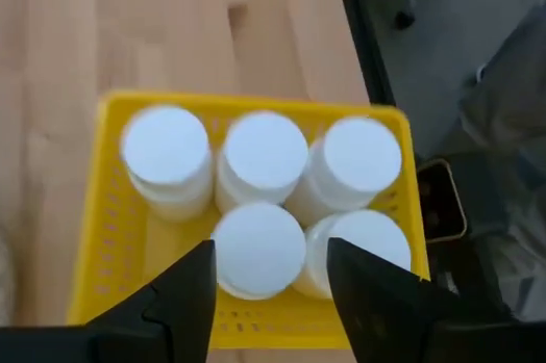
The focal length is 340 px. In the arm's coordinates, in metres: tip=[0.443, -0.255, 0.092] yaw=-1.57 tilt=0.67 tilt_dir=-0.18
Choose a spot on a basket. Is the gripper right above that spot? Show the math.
Basket: at (116, 239)
Spot straight below the gripper: (260, 254)
Error right in the image ≈ -0.061 m
Error up in the image ≈ 0.012 m
Image right, in the arm's axes = (cos(yaw), sin(yaw)) = (cos(-1.57), sin(-1.57)) = (0.001, -1.000)
Image up, in the arm's axes = (-sin(yaw), cos(yaw)) = (1.000, 0.001)
Move = error right × image right + error up × image up = -0.061 × (0.001, -1.000) + 0.012 × (1.000, 0.001) = (0.012, 0.061) m
Target = tip + move = (0.443, -0.255) + (0.012, 0.061) = (0.455, -0.194) m
Distance to move = √(0.012² + 0.061²) = 0.062 m
Lined up (within 0.02 m)? 0.062 ≥ 0.02, so no
